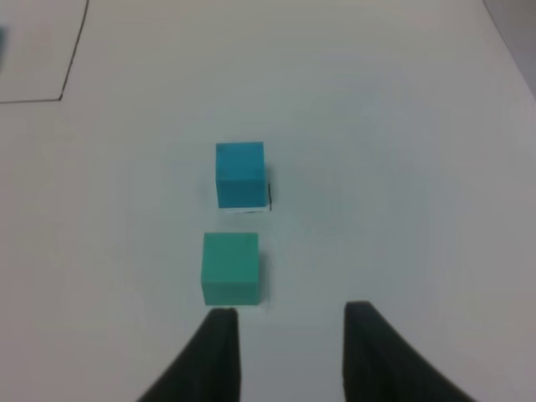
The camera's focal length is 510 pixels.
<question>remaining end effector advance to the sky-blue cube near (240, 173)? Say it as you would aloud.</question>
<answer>Twenty-nine centimetres</answer>
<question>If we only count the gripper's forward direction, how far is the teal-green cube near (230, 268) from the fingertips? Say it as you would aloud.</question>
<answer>Twenty-two centimetres</answer>
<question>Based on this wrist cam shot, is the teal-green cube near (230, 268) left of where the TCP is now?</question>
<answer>Yes</answer>
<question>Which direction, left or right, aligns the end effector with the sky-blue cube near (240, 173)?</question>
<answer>Left</answer>
